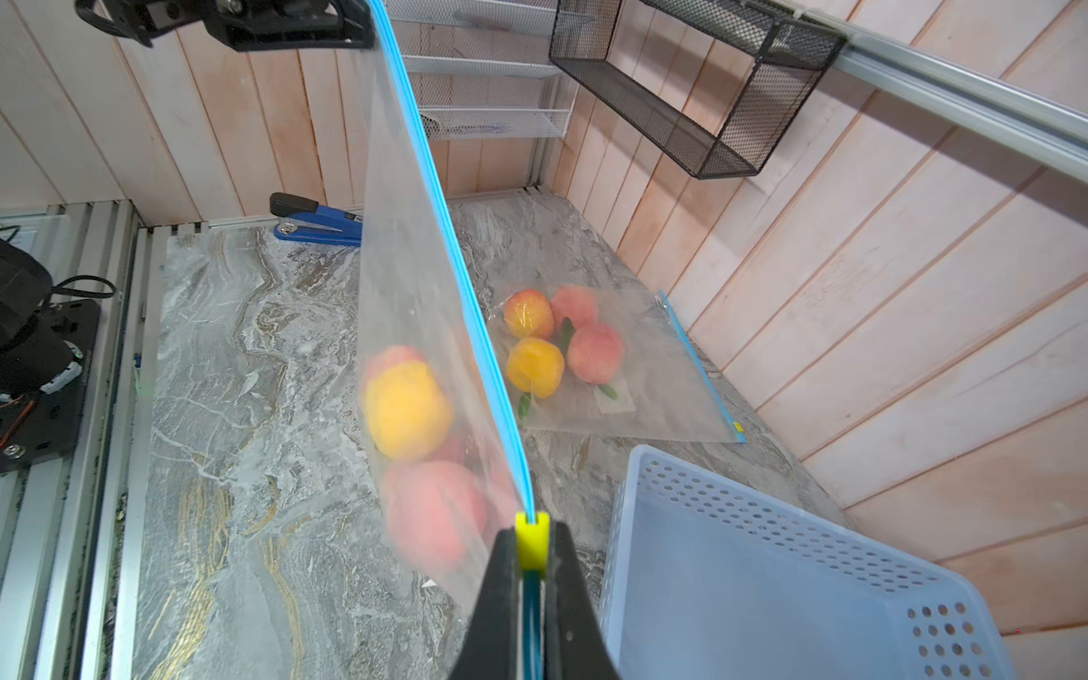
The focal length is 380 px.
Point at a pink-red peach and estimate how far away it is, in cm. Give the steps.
Location: (595, 352)
Endpoints: (586, 381), (605, 323)
Apparent size = sqrt((605 - 586)^2 + (381 - 323)^2) = 61 px
True size: about 7.8 cm
Distance from the camera = focal length * true size / apparent size = 380 * 7.8 / 61 = 48.6 cm
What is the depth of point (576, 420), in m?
0.49
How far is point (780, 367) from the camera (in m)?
0.52
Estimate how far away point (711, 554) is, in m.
0.41
